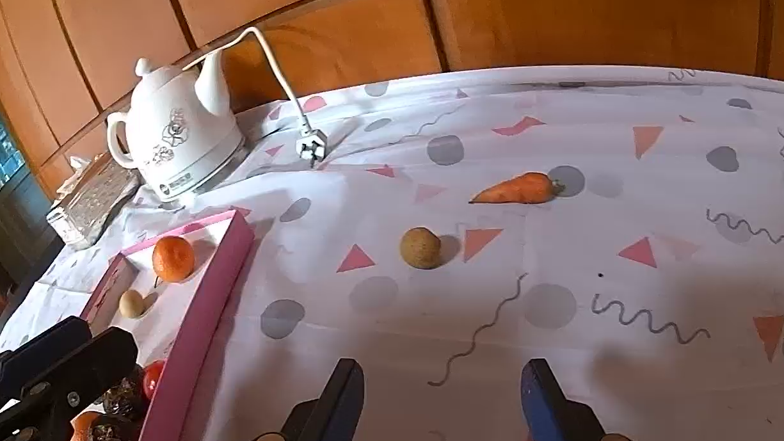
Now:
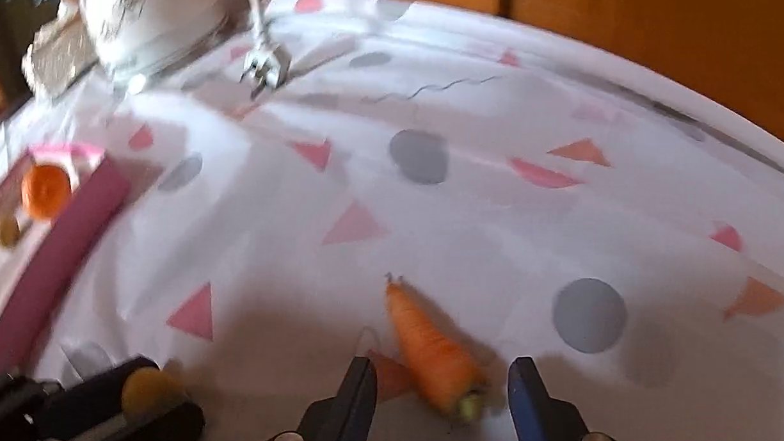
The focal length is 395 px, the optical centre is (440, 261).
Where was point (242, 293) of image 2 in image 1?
[381, 239]
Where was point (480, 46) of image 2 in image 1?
[440, 94]
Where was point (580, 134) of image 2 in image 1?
[522, 115]
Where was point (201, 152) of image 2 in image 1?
[305, 195]
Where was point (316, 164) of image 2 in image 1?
[388, 175]
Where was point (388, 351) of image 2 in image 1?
[476, 227]
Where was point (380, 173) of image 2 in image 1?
[425, 168]
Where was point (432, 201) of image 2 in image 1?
[462, 168]
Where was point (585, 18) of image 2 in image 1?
[497, 52]
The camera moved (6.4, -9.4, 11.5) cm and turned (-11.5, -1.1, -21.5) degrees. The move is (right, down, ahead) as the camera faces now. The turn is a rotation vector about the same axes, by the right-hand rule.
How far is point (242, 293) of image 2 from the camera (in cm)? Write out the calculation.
In image 1: (381, 239)
Lens distortion: too large to triangulate
Depth by eye ~ 14.6 cm
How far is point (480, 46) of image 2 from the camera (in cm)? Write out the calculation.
In image 1: (440, 94)
Lens distortion: too large to triangulate
Depth by eye ~ 25.5 cm
